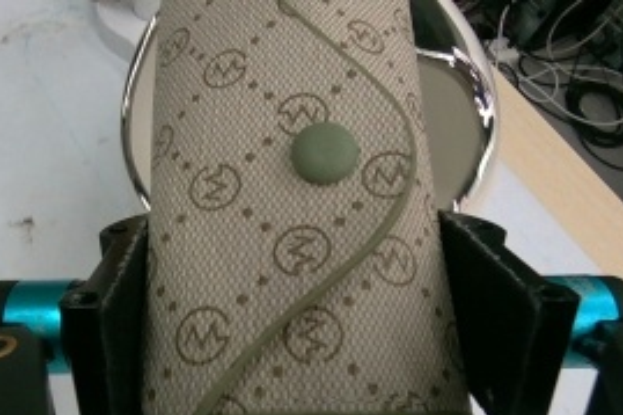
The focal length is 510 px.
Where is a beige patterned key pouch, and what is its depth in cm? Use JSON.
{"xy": [299, 332], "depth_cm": 8.7}
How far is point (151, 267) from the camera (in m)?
0.094
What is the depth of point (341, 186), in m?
0.093
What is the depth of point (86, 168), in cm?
24.7
